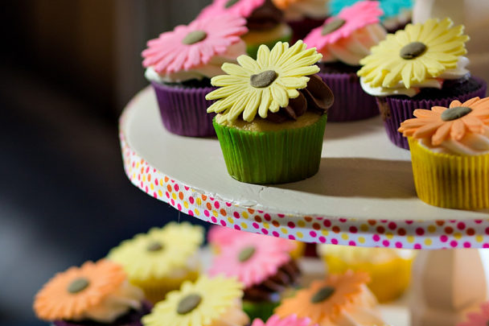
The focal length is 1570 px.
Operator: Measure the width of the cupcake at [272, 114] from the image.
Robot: 2.7in
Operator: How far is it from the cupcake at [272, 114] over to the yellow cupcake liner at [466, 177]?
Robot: 4.8in
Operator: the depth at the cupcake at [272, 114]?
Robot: 36.2in
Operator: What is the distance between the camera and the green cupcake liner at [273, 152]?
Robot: 36.0in
